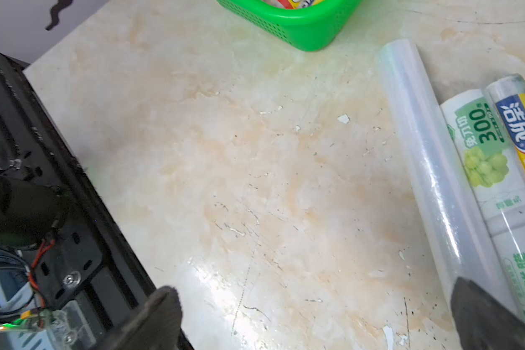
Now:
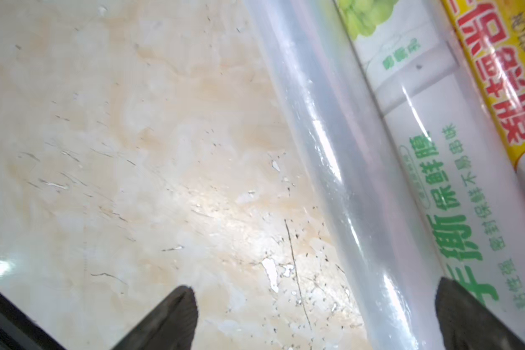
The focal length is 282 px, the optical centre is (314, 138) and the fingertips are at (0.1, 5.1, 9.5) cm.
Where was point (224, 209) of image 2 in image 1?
[359, 278]
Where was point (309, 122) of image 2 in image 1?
[443, 225]
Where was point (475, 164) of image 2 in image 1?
out of view
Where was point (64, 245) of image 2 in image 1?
[229, 277]
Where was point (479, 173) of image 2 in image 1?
out of view
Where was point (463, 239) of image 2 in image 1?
out of view
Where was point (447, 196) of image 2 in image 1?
out of view
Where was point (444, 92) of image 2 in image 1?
out of view
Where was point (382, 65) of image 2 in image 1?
[495, 205]
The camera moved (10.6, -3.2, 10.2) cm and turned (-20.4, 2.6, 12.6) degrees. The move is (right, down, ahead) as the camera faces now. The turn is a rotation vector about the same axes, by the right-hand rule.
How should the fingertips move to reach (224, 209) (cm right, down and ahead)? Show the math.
Same point in image 1: (359, 278)
Lens distortion: small
Without the rotation = (359, 278) rotated by (20.4, -2.6, -12.6) degrees = (358, 158)
Disparity in x = 358 − 224 = 134 px
Pixels from centre = 358 − 314 = 44 px
Depth = (focal length × move right − pixels from centre × move ahead) ÷ disparity = (282 × 10.6 − 44 × 10.2) ÷ 134 = (2989.2 − 448.8) ÷ 134 = 2540.4 ÷ 134 = 19.0 cm
Right of the camera ≈ -6.1 cm
Down from the camera ≈ 4.5 cm
Offset = (right, down, depth) − fingertips = (-6.1, 4.5, 19.0) − (0.1, 5.1, 9.5) = (-6.2, -0.6, 9.5) cm
Between the fingers? no
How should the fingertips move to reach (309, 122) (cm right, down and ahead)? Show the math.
Same point in image 1: (443, 225)
Lens distortion: small
Without the rotation = (443, 225) rotated by (20.4, -2.6, -12.6) degrees = (429, 95)
Disparity in x = 429 − 309 = 120 px
Pixels from centre = 429 − 314 = 115 px
Depth = (focal length × move right − pixels from centre × move ahead) ÷ disparity = (282 × 10.6 − 115 × 10.2) ÷ 120 = (2989.2 − 1173) ÷ 120 = 1816.2 ÷ 120 = 15.1 cm
Right of the camera = (x − centre x) × depth ÷ focal length = (309 − 314) × 15.1 ÷ 282 = -0.3 cm
Down from the camera = (y − centre y) × depth ÷ focal length = (122 − 138) × 15.1 ÷ 282 = -0.9 cm
Offset = (right, down, depth) − fingertips = (-0.3, -0.9, 15.1) − (0.1, 5.1, 9.5) = (-0.4, -6.0, 5.6) cm
Between the fingers? no
